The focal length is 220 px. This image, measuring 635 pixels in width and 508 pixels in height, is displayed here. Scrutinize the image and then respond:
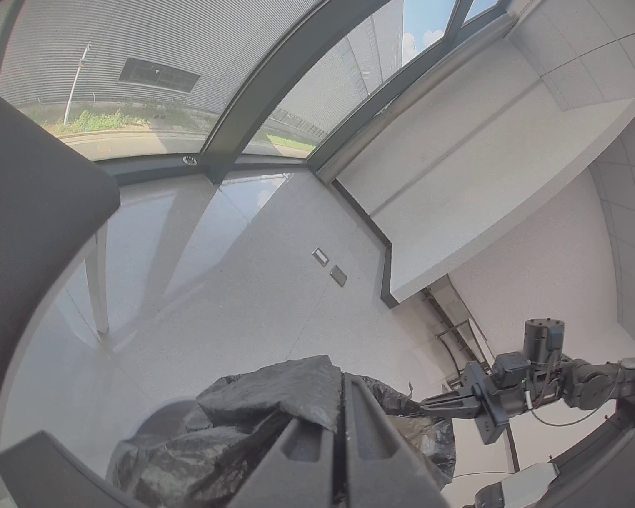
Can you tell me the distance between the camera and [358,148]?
2.13 m

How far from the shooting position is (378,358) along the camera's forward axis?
112.6cm

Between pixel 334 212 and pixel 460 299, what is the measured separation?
189.7 cm

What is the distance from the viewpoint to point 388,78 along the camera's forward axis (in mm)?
1730

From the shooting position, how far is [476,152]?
75.58 inches

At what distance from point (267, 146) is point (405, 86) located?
1.54 meters

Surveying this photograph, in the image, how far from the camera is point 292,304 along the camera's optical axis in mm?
927

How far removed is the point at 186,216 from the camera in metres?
0.79

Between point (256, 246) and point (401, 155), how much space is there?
2.10 metres

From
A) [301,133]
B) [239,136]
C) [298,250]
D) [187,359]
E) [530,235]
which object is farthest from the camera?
[530,235]

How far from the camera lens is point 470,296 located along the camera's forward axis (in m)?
2.40

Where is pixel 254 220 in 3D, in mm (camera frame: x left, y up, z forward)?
(328, 176, 1096)

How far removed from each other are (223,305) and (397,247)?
206.5cm

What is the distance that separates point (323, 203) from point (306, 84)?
41.56 inches

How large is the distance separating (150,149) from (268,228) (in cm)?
67.5

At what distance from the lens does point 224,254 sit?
32.67 inches

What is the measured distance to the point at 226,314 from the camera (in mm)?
676

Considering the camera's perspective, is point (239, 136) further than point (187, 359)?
Yes

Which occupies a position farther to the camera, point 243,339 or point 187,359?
point 243,339

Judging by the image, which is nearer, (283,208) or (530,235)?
(283,208)

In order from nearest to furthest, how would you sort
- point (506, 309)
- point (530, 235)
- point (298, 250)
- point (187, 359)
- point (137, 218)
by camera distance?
point (187, 359)
point (137, 218)
point (298, 250)
point (530, 235)
point (506, 309)

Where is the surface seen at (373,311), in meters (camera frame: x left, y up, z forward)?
(-0.385, -0.395, 1.423)

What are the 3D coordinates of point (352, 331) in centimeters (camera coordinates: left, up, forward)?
(-18.7, -42.1, 110.7)
